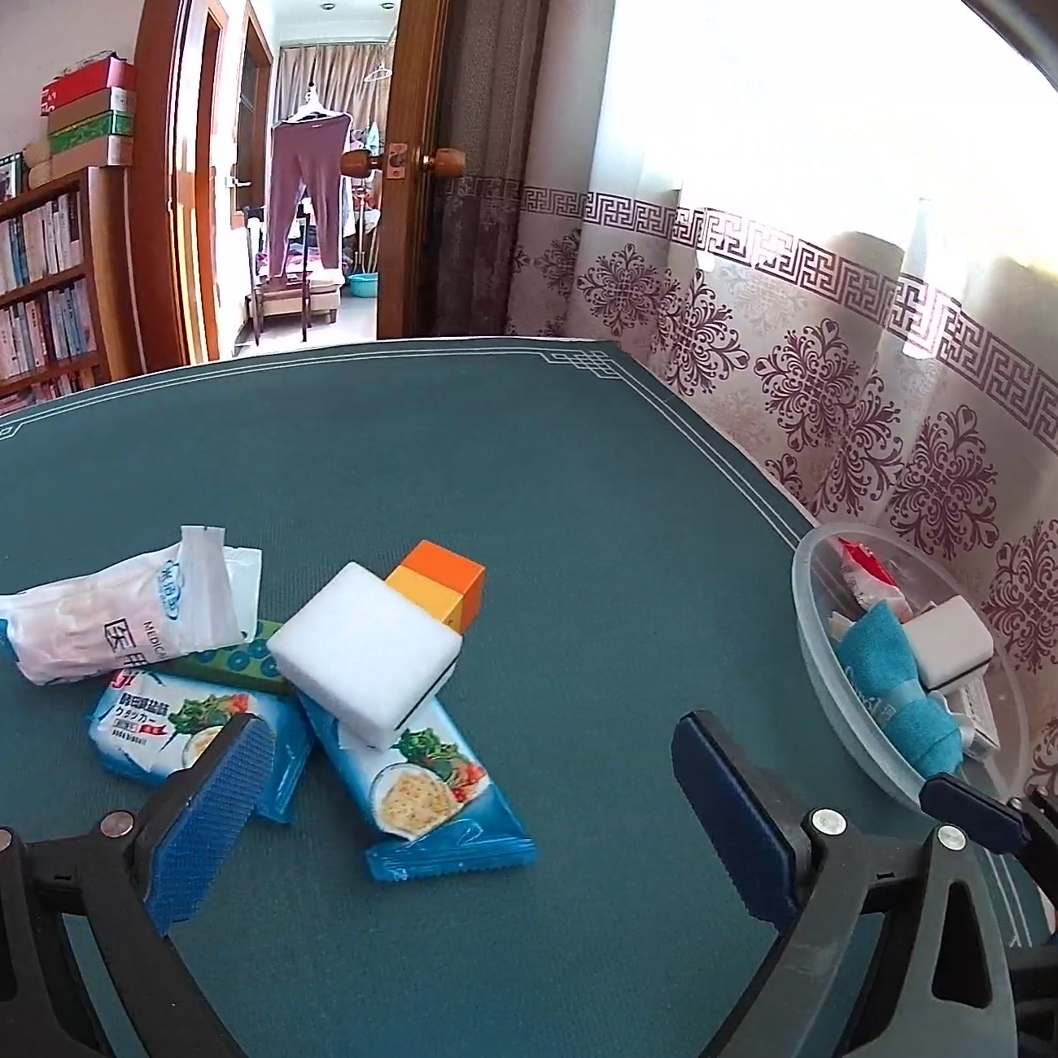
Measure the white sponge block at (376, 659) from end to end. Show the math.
Real size ≈ 5.1 cm
Opposite edges: (307, 603), (426, 700)
Apparent size = sqrt((426 - 307)^2 + (700 - 603)^2) = 154 px
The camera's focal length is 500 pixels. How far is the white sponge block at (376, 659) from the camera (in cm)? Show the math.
Depth = focal length * real size / apparent size = 500 * 5.1 / 154 = 16.6 cm
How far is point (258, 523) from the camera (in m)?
0.265
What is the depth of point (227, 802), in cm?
8.4
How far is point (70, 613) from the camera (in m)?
0.149
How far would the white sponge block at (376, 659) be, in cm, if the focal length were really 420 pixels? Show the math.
Depth = focal length * real size / apparent size = 420 * 5.1 / 154 = 13.9 cm
